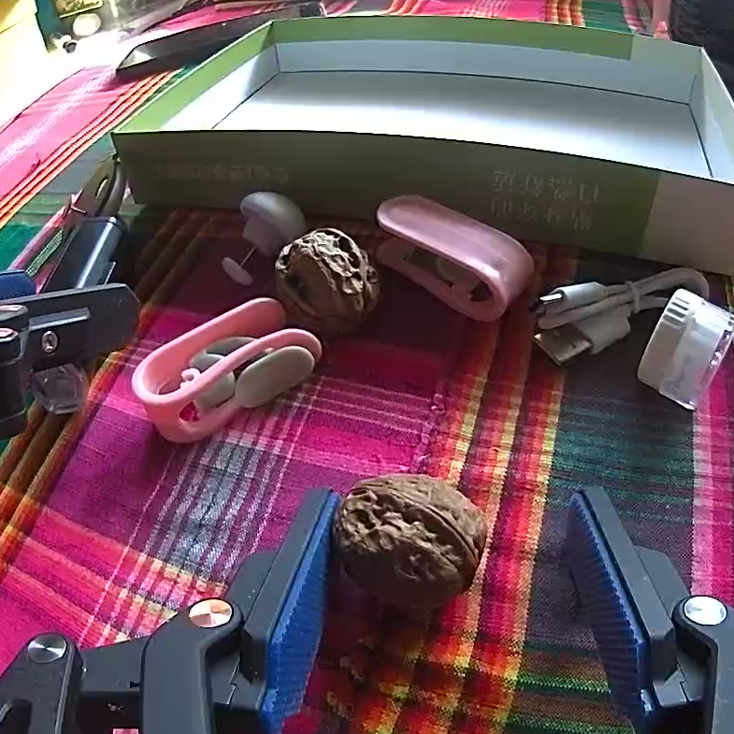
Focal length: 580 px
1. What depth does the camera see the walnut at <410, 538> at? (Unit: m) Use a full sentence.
In this image, the depth of the walnut at <410, 538> is roughly 0.102 m.
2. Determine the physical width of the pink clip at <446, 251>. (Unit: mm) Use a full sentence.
Side to side, the width of the pink clip at <446, 251> is about 24 mm.
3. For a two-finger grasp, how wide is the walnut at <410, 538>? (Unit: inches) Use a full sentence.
The walnut at <410, 538> is roughly 1.1 in across.
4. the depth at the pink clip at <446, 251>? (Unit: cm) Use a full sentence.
The pink clip at <446, 251> lies at roughly 15.5 cm from the camera.
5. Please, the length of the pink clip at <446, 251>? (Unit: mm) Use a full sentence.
In real life, the pink clip at <446, 251> is about 48 mm long.
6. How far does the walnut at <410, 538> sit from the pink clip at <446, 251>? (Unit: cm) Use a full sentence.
From the pink clip at <446, 251> to the walnut at <410, 538> it is 8.2 cm.
